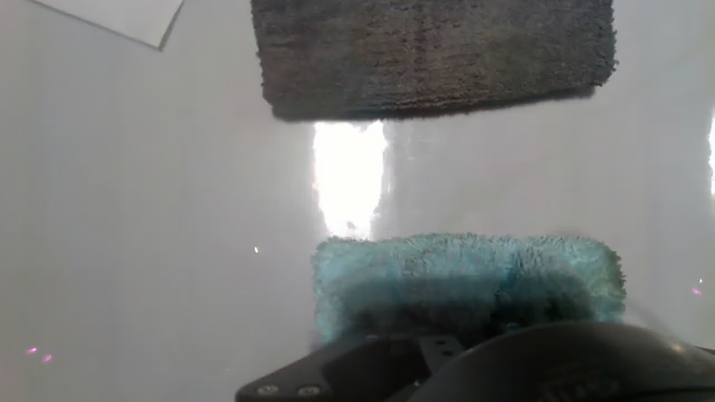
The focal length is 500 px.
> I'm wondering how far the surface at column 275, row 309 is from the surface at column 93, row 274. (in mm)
Just about 109 mm.
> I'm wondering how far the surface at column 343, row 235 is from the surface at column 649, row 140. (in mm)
Just about 189 mm.
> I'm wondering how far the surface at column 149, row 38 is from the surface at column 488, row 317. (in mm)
Just about 258 mm.
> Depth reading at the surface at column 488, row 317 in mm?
Roughly 155 mm.
